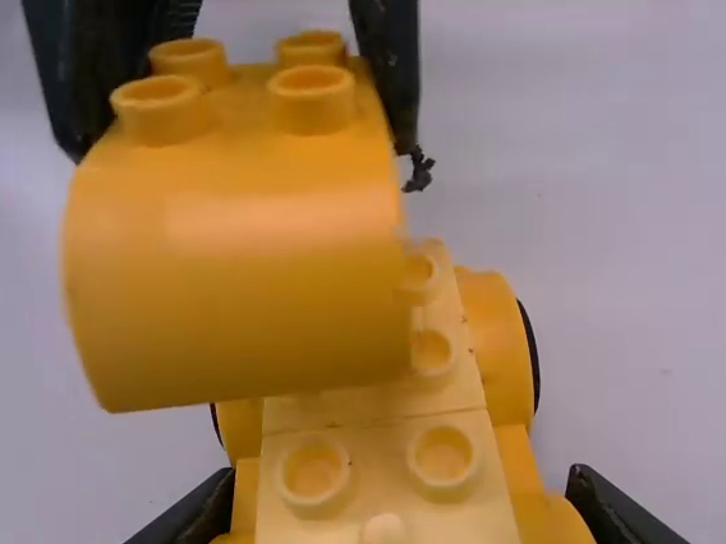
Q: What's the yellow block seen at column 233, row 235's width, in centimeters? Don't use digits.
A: three centimetres
